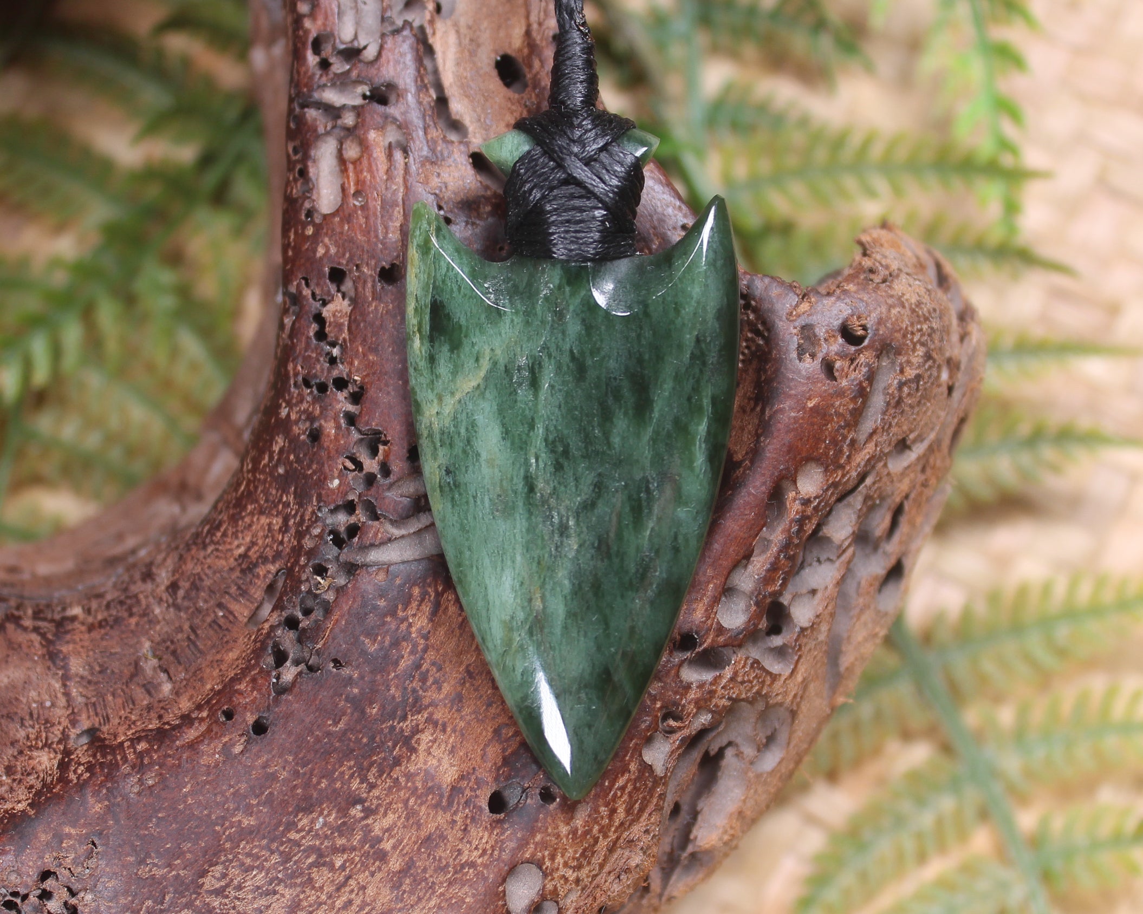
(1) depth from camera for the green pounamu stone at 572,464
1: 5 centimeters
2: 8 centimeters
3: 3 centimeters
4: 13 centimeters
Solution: 4: 13 centimeters
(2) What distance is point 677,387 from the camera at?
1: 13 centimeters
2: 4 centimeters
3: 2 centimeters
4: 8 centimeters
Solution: 1: 13 centimeters
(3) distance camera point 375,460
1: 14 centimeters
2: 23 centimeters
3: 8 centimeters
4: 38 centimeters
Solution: 1: 14 centimeters
